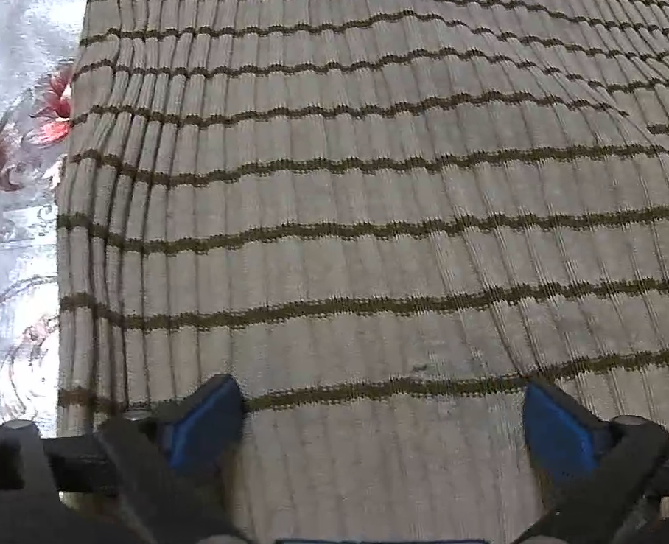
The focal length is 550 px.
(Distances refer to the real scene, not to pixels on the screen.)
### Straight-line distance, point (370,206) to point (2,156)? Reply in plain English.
That's roughly 15.5 centimeters.

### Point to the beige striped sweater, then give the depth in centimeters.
(378,162), 19.6 centimeters

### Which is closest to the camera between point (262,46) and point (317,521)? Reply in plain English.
Going with point (317,521).

